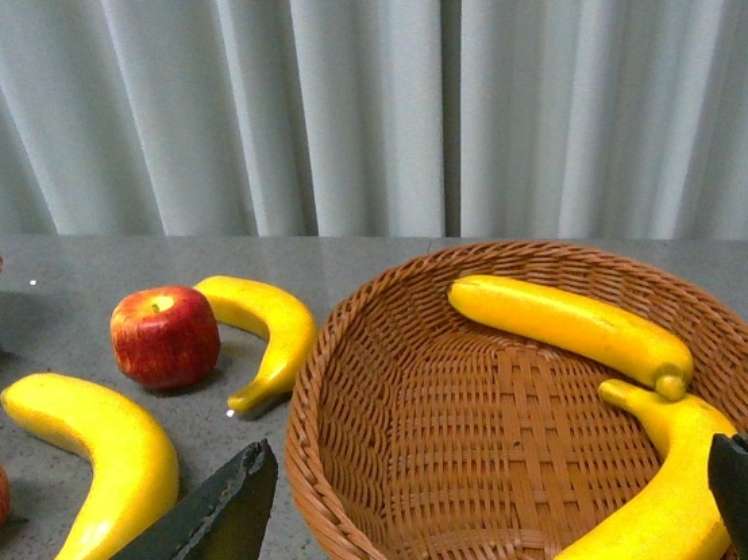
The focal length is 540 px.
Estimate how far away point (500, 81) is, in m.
0.574
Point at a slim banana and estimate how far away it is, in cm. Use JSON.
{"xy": [567, 324], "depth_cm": 37.1}
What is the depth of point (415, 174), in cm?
62.4
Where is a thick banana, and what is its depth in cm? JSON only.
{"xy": [648, 540], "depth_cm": 21.7}
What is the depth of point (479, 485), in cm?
29.0
